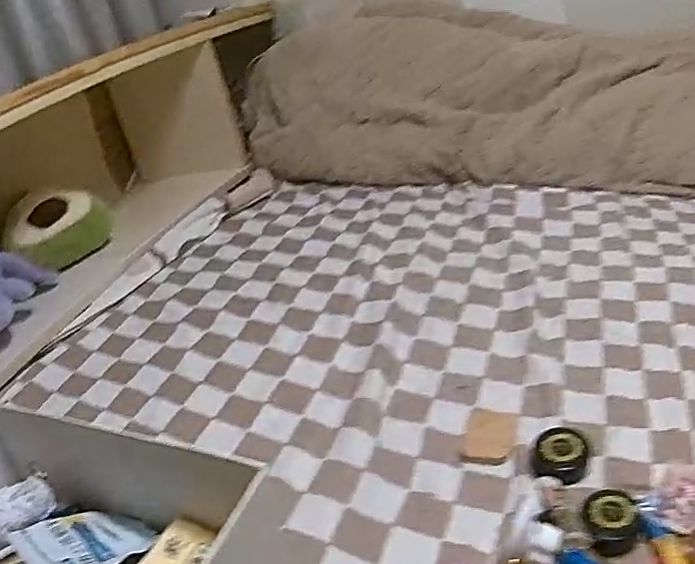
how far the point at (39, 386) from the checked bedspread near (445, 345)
approx. 44 cm
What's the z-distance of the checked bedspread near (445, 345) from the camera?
approx. 61 cm
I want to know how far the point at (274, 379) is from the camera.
approx. 59 cm
